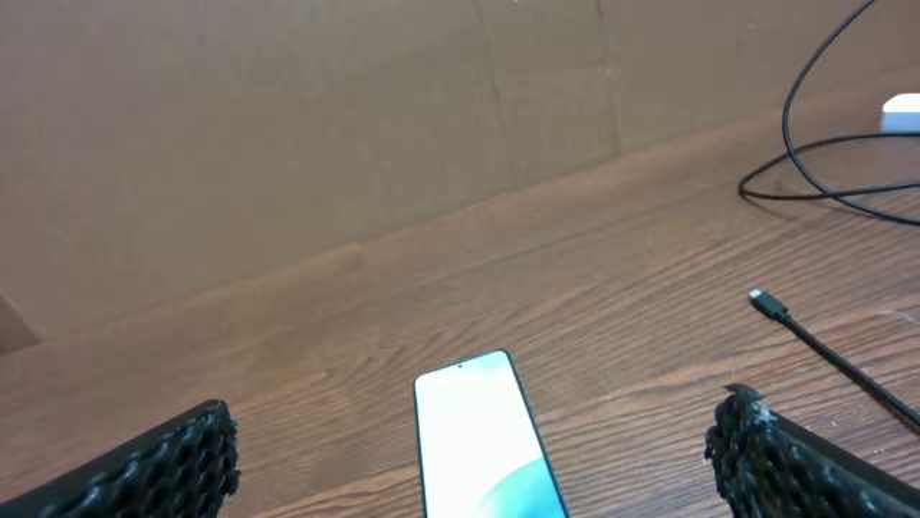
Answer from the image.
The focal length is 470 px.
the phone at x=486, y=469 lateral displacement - 1.6 centimeters to the right.
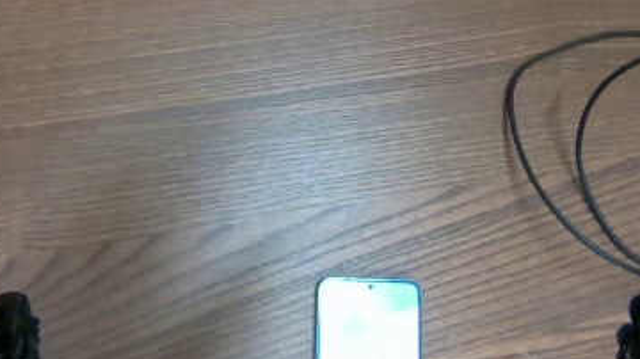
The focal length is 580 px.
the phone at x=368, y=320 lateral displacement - 3.8 centimeters to the right.
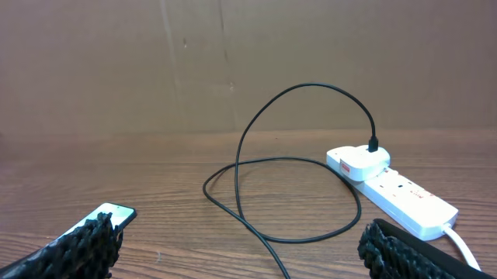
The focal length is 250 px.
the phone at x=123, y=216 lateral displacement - 19.1 centimeters to the left.
